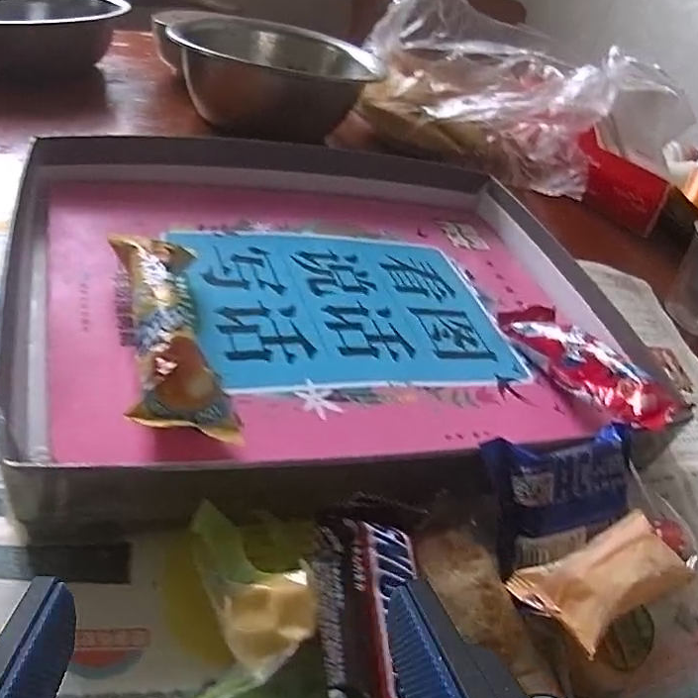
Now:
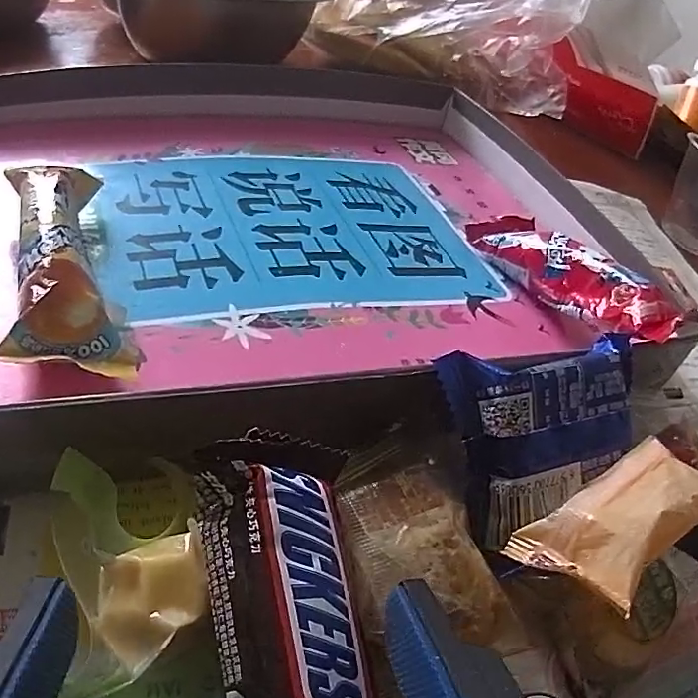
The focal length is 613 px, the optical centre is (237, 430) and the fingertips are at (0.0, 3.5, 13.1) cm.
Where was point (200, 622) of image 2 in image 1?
[313, 637]
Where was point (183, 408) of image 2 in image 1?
[294, 474]
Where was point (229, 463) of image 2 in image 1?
[341, 521]
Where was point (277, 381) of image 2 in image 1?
[367, 458]
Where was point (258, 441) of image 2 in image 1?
[363, 504]
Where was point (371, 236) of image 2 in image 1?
[419, 320]
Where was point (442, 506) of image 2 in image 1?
[481, 557]
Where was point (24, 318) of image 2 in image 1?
[155, 387]
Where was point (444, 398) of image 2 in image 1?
[485, 474]
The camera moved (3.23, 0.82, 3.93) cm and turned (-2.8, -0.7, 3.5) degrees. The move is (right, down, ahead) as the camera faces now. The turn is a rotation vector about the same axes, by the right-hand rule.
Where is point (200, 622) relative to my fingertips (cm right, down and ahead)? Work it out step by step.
Same point in image 1: (313, 637)
Lens distortion: small
Corrected for the turn = (313, 637) rotated by (2.8, 0.7, -3.5) degrees = (331, 599)
Disparity in x = 331 - 200 = 131 px
Pixels from centre = 331 - 237 = 94 px
Depth = (focal length × move right - pixels from centre × move ahead) / disparity = (613 × 3.23 - 94 × 3.93) / 131 = (1979.99 - 369.42) / 131 = 1610.57 / 131 = 12.3 cm
Right of the camera ≈ -0.8 cm
Down from the camera ≈ 4.0 cm
From the fingertips = (right, down, depth) - fingertips = (-0.8, 4.0, 12.3) - (0.0, 3.5, 13.1) = (-0.8, 0.5, -0.8) cm
Between the fingers? yes
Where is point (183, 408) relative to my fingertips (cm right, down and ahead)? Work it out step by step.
Same point in image 1: (294, 474)
Lens distortion: small
Corrected for the turn = (294, 474) rotated by (2.8, 0.7, -3.5) degrees = (303, 440)
Disparity in x = 303 - 183 = 120 px
Pixels from centre = 303 - 237 = 66 px
Depth = (focal length × move right - pixels from centre × move ahead) / disparity = (613 × 3.23 - 66 × 3.93) / 120 = (1979.99 - 259.38) / 120 = 1720.61 / 120 = 14.3 cm
Right of the camera = (x - centre x) × depth / focal length = (183 - 237) × 14.3 / 613 = -1.3 cm
Down from the camera = (y - centre y) × depth / focal length = (408 - 430) × 14.3 / 613 = -0.5 cm
From the fingertips = (right, down, depth) - fingertips = (-1.3, -0.5, 14.3) - (0.0, 3.5, 13.1) = (-1.3, -4.0, 1.2) cm
Between the fingers? no
